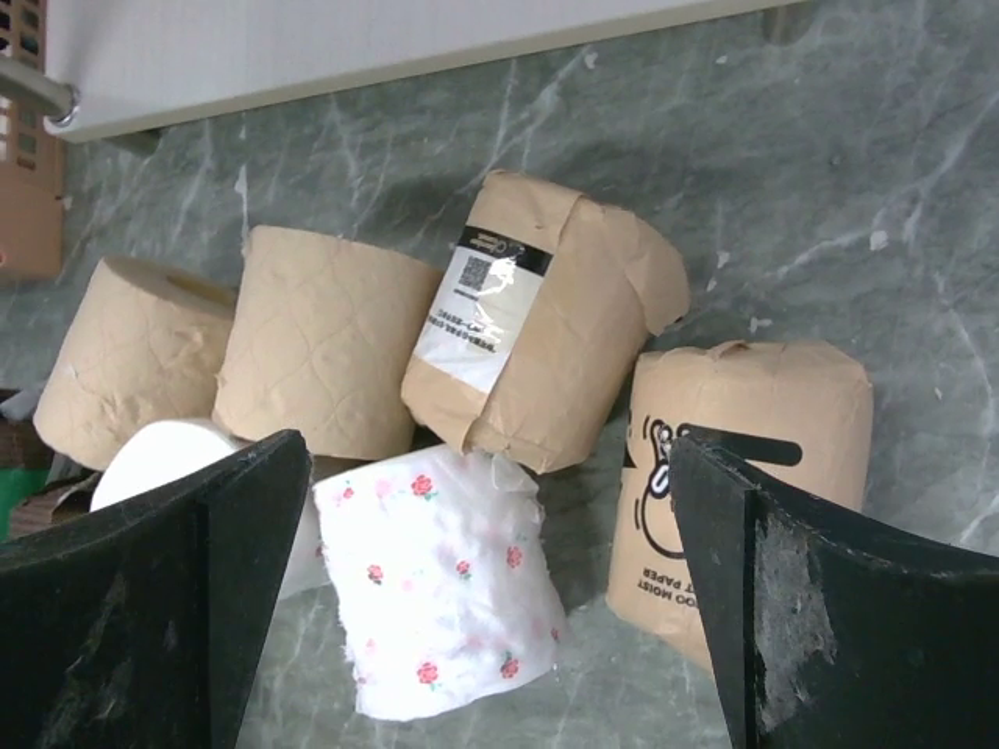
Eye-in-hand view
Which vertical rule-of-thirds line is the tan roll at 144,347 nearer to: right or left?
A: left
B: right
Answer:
A
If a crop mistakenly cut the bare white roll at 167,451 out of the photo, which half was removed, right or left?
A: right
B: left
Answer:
B
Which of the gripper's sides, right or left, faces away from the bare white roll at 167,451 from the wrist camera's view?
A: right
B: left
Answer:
A
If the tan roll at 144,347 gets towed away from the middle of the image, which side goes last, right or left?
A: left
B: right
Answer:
B
